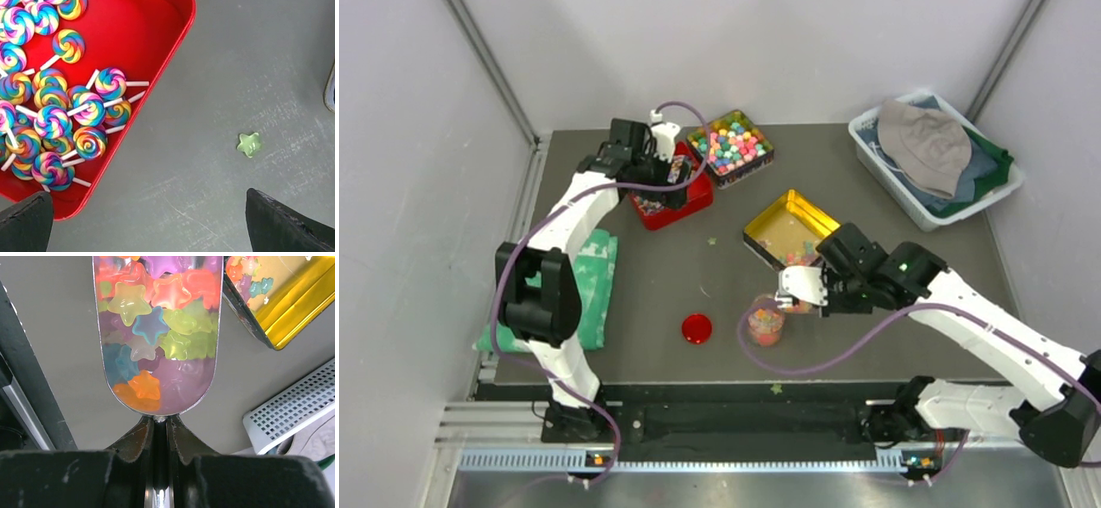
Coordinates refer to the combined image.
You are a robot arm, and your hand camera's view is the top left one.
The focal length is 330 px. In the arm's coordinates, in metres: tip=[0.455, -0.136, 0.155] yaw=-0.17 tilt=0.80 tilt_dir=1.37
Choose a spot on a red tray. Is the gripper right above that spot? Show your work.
Red tray: pixel (150, 2)
Where the gripper would land: (144, 167)
Error right in the image ≈ 0.006 m
Error up in the image ≈ 0.133 m
Image right, in the arm's axes = (cos(yaw), sin(yaw)) = (cos(-0.17), sin(-0.17)) = (0.986, -0.169)
Image up, in the arm's axes = (-sin(yaw), cos(yaw)) = (0.169, 0.986)
Move = error right * image right + error up * image up = 0.006 * (0.986, -0.169) + 0.133 * (0.169, 0.986) = (0.028, 0.130) m
New position = tip + move = (0.455, -0.136) + (0.028, 0.130) = (0.483, -0.006) m
Distance to move = sqrt(0.028^2 + 0.130^2) = 0.133 m
Lined up (within 0.02 m)? 0.133 >= 0.02, so no
